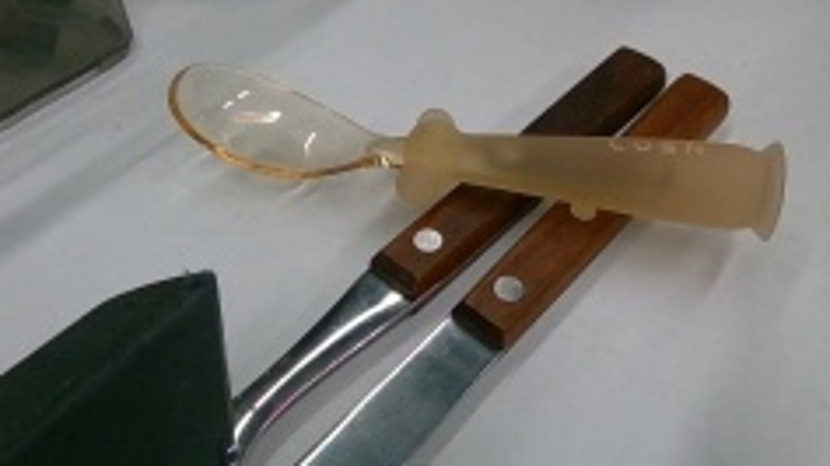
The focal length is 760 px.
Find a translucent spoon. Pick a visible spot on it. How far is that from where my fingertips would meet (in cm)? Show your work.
Where the fingertips would meet: pixel (601, 292), depth ≈ 11.2 cm
Translucent spoon: pixel (688, 183), depth ≈ 15.3 cm
Forward = object depth − fingertip depth = 15.3 − 11.2 = 4.1 cm
Right of the fingertips ≈ 2.1 cm
Down from the fingertips ≈ -1.9 cm
Straight-line distance = √(forward² + right² + down²) = √(4.1² + 2.1² + (-1.9)²) = 5.0 cm
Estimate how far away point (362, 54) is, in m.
0.21
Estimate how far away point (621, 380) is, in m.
0.15
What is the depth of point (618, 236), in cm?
17.5
